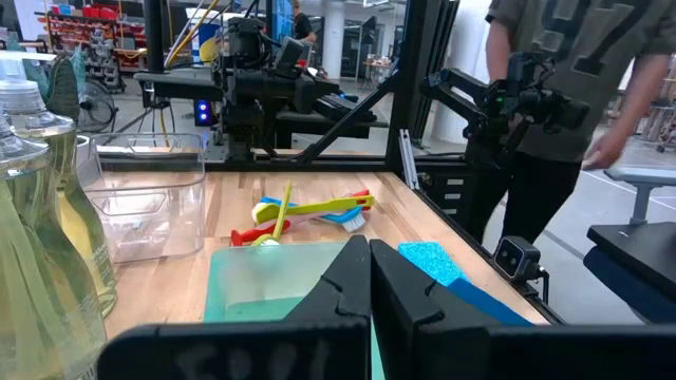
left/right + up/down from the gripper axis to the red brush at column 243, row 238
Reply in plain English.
To line the gripper up with the red brush at column 243, row 238 in its own frame, it should move 153mm left and 175mm down.
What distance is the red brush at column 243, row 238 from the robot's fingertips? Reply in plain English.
The gap from the gripper tips to the red brush at column 243, row 238 is around 418mm.
